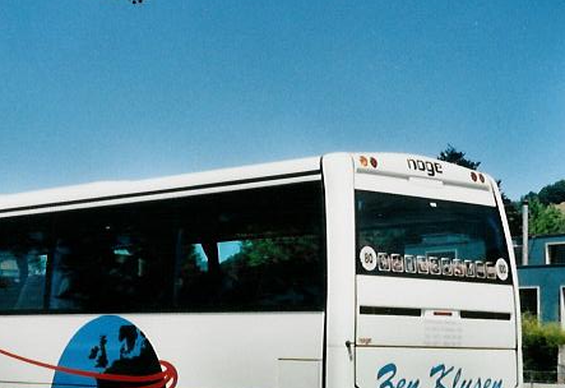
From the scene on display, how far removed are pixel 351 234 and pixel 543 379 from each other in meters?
46.7

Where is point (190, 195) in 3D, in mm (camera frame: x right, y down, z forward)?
(-956, 20, 11686)

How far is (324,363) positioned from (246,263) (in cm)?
142

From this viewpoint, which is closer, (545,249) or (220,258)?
(220,258)

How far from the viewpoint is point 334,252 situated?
33.5 feet

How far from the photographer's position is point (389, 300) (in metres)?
10.5

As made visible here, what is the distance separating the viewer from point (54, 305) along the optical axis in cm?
1282

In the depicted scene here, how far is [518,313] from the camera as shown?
12.0m

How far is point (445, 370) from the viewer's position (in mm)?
10861

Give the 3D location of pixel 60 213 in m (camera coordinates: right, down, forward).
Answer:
(-2.61, 0.23, 13.11)

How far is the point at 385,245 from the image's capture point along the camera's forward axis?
10.5m

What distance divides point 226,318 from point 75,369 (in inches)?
93.1

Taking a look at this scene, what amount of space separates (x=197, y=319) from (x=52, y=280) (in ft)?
8.11

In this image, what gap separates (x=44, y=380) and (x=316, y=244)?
4.29 m

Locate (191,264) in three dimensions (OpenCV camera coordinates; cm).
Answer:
(-93, 72, 1146)

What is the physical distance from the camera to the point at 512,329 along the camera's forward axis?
1165 centimetres

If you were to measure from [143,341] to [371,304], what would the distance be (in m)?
2.74

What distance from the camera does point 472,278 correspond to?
11298mm

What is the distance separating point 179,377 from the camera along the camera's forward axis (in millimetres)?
11336

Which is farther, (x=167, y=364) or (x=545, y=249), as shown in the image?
(x=545, y=249)
